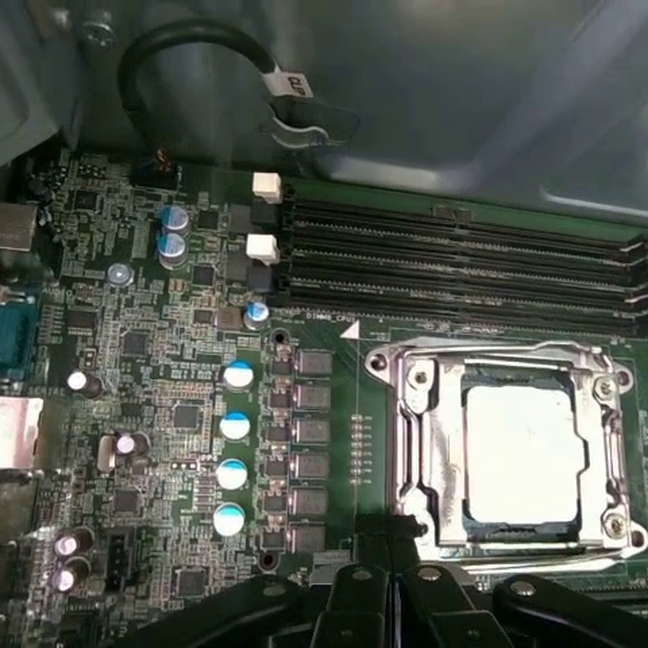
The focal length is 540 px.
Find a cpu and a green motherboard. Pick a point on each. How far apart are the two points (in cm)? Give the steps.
Cpu: pixel (521, 452), depth: about 17.5 cm
Green motherboard: pixel (165, 363), depth: about 16.2 cm
Offset across the image: about 11.6 cm
Depth offset = 17.5 - 16.2 = 1.3 cm
Total distance = sqrt(offset across the image^2 + depth offset^2) = sqrt(11.6^2 + 1.3^2) = 11.7 cm
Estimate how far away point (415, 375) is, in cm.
17.5
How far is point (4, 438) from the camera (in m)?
0.121
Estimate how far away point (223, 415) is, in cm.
16.3
